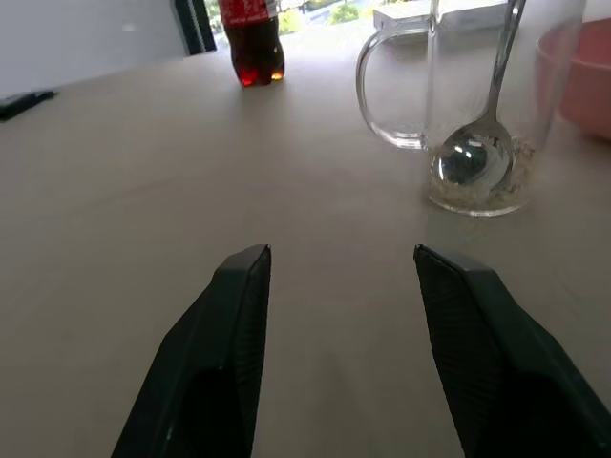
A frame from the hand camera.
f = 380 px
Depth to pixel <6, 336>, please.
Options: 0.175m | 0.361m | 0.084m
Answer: 0.175m
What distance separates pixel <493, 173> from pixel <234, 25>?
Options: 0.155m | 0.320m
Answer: 0.320m
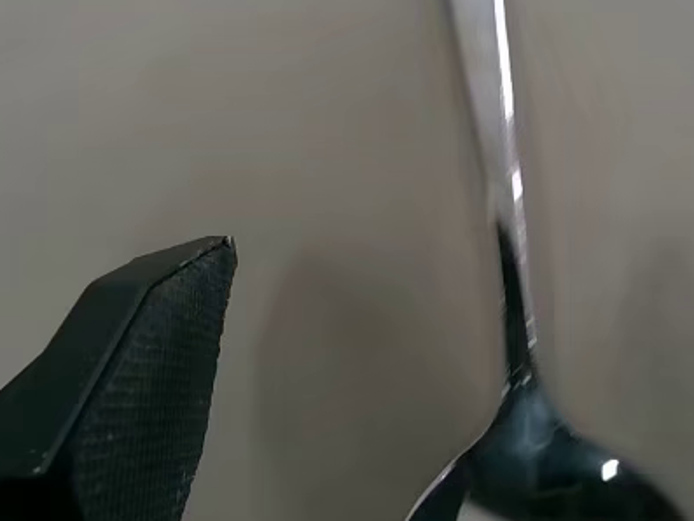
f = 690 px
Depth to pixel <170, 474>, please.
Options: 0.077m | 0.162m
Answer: 0.077m
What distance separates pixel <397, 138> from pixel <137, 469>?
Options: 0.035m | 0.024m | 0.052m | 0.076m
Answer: 0.076m
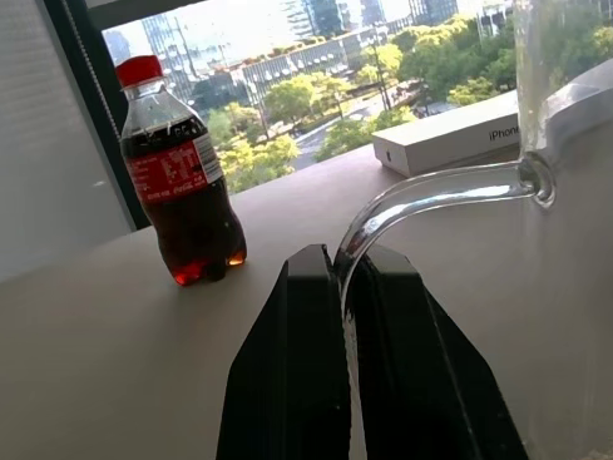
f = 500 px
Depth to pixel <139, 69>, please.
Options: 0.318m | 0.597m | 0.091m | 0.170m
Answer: 0.318m
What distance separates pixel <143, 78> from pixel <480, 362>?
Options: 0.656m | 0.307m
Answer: 0.307m
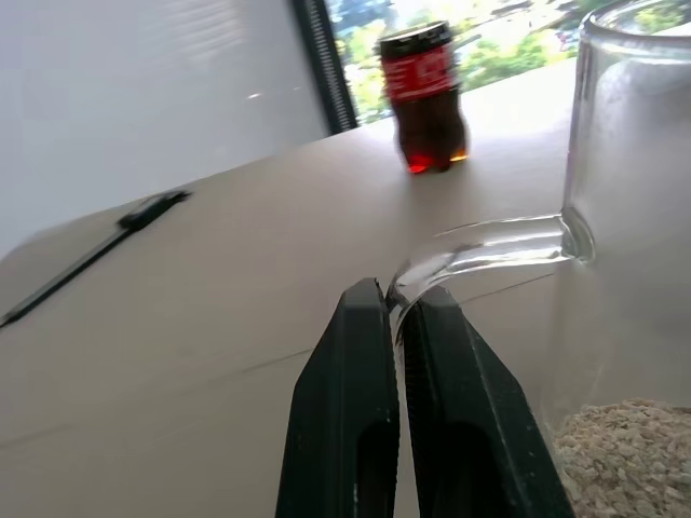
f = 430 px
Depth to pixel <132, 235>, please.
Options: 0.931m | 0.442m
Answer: 0.442m
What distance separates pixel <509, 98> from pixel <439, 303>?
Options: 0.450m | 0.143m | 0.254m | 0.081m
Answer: 0.450m
